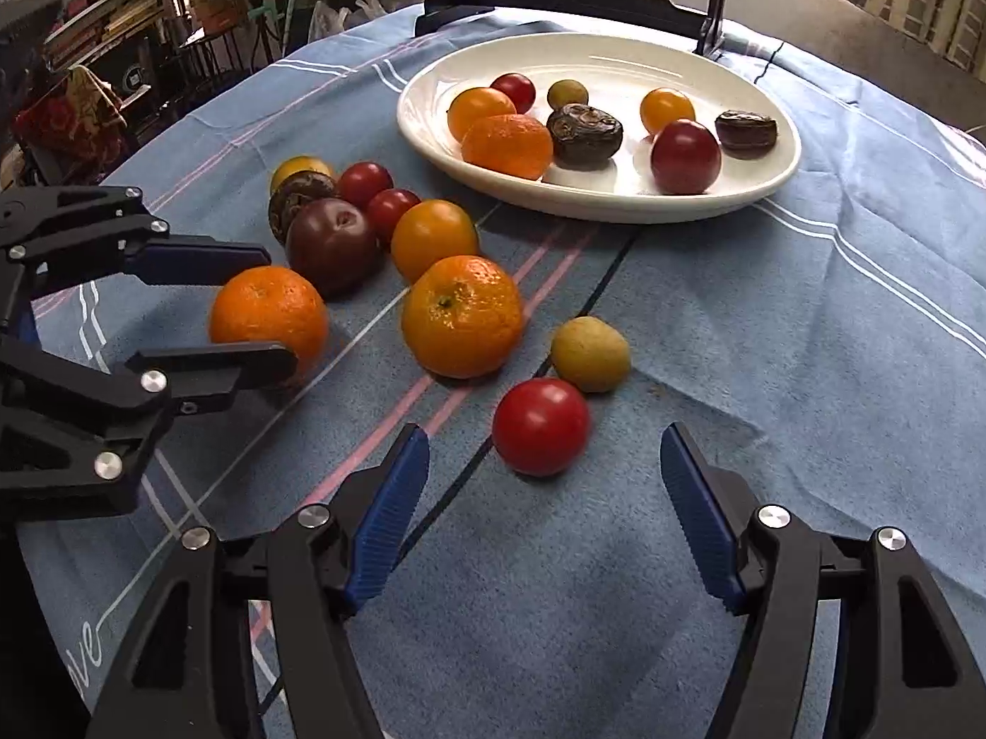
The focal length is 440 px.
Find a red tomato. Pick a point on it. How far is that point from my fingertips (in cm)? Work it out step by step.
Where the fingertips would meet: pixel (550, 438), depth ≈ 12.9 cm
Red tomato: pixel (541, 423), depth ≈ 12.3 cm
Forward = object depth - fingertip depth = 12.3 - 12.9 = -0.6 cm
Right of the fingertips ≈ -0.2 cm
Down from the fingertips ≈ -0.6 cm
Total distance = sqrt(forward^2 + right^2 + down^2) = sqrt((-0.6)^2 + (-0.2)^2 + (-0.6)^2) = 0.9 cm
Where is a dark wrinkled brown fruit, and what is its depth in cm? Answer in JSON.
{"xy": [584, 133], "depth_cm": 21.5}
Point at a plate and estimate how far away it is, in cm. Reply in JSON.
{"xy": [615, 69], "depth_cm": 32.0}
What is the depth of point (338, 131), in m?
0.275
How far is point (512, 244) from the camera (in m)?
0.203
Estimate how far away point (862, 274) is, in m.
0.199
